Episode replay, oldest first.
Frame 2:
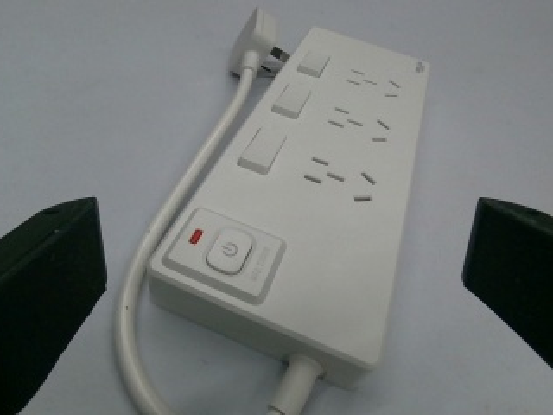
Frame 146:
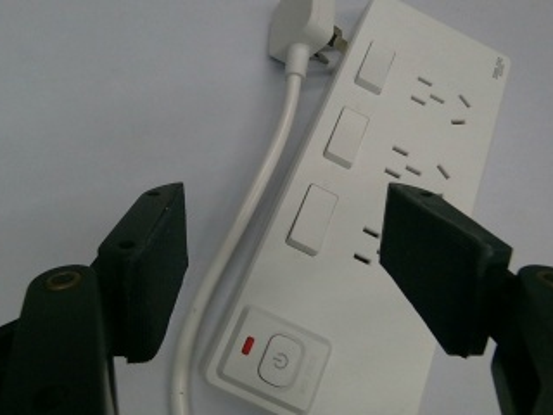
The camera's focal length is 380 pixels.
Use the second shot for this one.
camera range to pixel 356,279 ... 6.2 inches
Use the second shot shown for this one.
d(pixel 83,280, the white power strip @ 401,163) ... 5.8 inches
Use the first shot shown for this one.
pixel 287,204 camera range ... 6.1 inches
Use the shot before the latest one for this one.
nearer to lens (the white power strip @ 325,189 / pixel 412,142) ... the white power strip @ 325,189
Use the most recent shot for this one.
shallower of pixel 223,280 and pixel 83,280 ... pixel 83,280
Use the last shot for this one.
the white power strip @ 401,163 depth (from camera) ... 7.0 inches
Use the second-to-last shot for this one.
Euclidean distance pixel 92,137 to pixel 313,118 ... 4.6 inches
